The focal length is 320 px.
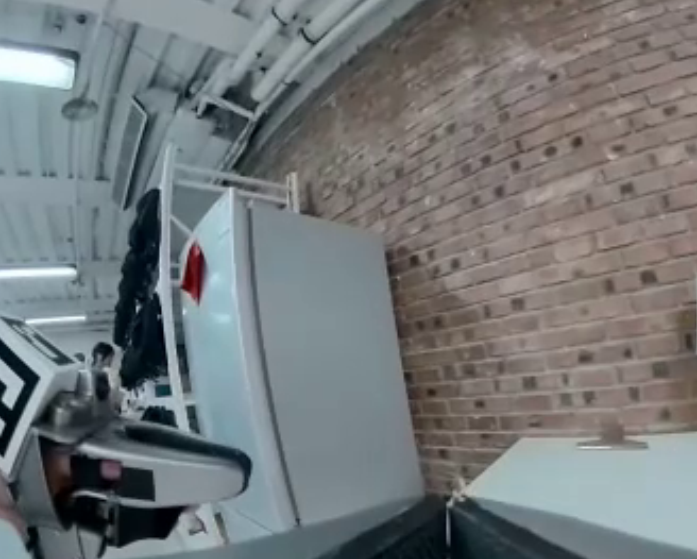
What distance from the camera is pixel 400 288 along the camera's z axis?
117.8 centimetres

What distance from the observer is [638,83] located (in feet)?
1.906

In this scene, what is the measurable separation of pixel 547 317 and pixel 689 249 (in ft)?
1.346

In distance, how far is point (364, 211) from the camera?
1.363 m

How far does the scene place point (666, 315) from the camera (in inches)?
20.01

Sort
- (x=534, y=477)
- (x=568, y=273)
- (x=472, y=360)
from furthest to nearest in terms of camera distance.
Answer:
(x=472, y=360) > (x=568, y=273) > (x=534, y=477)

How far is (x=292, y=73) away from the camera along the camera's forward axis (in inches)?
61.88

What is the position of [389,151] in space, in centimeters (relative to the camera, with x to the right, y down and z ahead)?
(14.6, -51.0, 127.0)

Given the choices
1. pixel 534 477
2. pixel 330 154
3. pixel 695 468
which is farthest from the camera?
pixel 330 154

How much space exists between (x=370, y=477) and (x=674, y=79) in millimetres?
1404

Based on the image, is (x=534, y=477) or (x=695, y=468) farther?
(x=534, y=477)

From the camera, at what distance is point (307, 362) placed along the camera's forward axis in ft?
2.718

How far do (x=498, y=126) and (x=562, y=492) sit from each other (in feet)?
3.364

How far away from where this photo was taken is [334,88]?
1631 millimetres

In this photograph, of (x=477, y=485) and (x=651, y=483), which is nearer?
(x=651, y=483)

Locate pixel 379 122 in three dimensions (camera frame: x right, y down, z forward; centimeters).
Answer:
(10.3, -66.6, 133.8)

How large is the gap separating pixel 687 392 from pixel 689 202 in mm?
468

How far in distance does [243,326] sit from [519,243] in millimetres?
756

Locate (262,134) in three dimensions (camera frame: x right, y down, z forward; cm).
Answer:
(-59.8, -95.9, 218.4)

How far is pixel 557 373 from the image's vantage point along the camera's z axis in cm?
70.9

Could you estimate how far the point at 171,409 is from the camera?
3.625 ft

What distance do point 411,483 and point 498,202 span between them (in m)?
0.957

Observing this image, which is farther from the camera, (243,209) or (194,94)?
(194,94)
